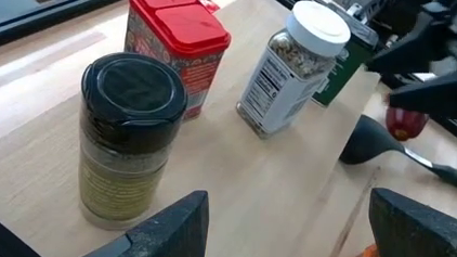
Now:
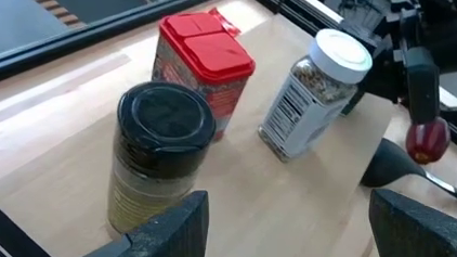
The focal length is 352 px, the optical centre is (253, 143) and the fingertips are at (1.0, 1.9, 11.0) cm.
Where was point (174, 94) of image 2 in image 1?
[143, 66]
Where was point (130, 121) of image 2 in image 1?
[95, 94]
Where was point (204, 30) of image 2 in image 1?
[176, 2]
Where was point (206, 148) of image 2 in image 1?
[178, 121]
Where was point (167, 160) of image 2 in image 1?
[137, 135]
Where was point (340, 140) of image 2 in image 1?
[319, 116]
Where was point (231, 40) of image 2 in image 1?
[206, 13]
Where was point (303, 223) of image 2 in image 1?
[283, 200]
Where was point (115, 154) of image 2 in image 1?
[82, 130]
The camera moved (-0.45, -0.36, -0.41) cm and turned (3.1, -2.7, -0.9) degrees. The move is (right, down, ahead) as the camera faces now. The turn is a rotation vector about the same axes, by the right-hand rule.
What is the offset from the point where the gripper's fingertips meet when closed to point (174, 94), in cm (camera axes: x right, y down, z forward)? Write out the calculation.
Same point in image 1: (143, 66)
Lens distortion: small, but the parallax is too slight for a reliable depth
Depth by eye ≈ 16.3 cm
Right of the camera = (x - centre x) × depth / focal length = (174 - 253) × 16.3 / 352 = -3.7 cm
Down from the camera = (y - centre y) × depth / focal length = (94 - 143) × 16.3 / 352 = -2.3 cm
From the fingertips = (right, down, depth) - fingertips = (-3.7, -2.3, 16.3) - (1.0, 1.9, 11.0) = (-4.7, -4.2, 5.3) cm
Between the fingers? no
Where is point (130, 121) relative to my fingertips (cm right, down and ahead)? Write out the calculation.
Same point in image 1: (95, 94)
Lens distortion: small
Without the rotation = (95, 94) rotated by (-3.1, 2.7, 0.9) degrees = (116, 112)
Parallax in x = 116 - 130 = -14 px
Pixels from centre = 116 - 253 = -137 px
Depth = (focal length × move right - pixels from centre × move ahead) / parallax = (352 × (-0.45) - (-137) × (-0.41)) / (-14) = (-158.4 - 56.17) / (-14) = -214.57 / (-14) = 15.3 cm
Right of the camera = (x - centre x) × depth / focal length = (130 - 253) × 15.3 / 352 = -5.3 cm
Down from the camera = (y - centre y) × depth / focal length = (121 - 143) × 15.3 / 352 = -1.0 cm
From the fingertips = (right, down, depth) - fingertips = (-5.3, -1.0, 15.3) - (1.0, 1.9, 11.0) = (-6.3, -2.9, 4.3) cm
Between the fingers? no
